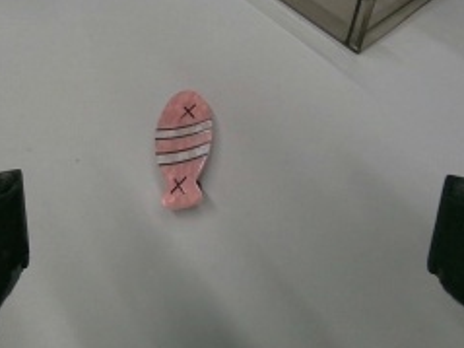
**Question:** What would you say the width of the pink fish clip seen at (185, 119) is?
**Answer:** 2.1 centimeters

